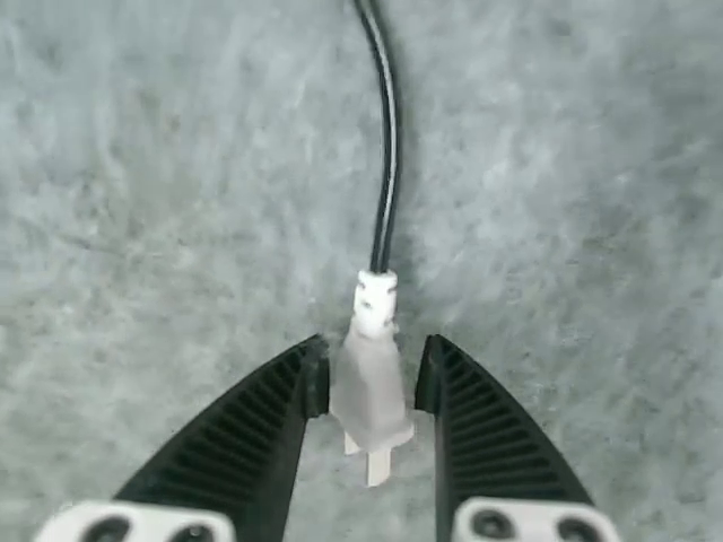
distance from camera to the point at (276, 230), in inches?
5.0 in
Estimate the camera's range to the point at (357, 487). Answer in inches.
6.2 in
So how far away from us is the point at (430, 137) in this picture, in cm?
12.5 cm
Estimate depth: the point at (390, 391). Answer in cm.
12.5 cm
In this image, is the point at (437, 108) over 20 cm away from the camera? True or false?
false
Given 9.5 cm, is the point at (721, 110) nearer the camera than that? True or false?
false
